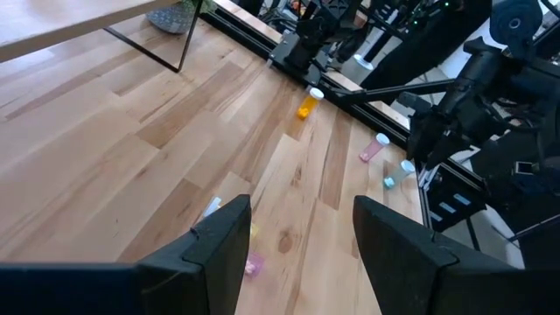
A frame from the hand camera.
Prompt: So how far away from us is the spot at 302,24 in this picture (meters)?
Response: Looks like 0.593 m.

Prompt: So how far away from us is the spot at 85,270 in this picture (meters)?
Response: Looks like 0.035 m.

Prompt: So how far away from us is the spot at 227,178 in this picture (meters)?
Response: Looks like 0.386 m.

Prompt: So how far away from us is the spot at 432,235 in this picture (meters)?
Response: Looks like 0.073 m.

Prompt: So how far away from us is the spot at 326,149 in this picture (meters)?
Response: Looks like 0.541 m.

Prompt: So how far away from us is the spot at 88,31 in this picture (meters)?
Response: Looks like 0.233 m.

